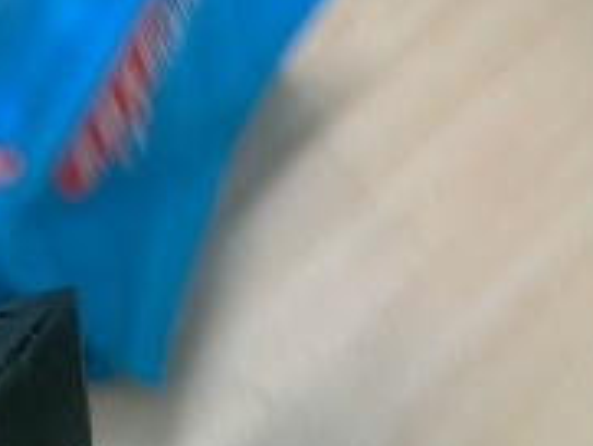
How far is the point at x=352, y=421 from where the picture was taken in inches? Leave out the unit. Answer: 6.0
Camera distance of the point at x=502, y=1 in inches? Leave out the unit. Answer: 9.3
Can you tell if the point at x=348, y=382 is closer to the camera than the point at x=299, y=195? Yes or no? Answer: Yes
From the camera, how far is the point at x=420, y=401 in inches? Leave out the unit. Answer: 6.1
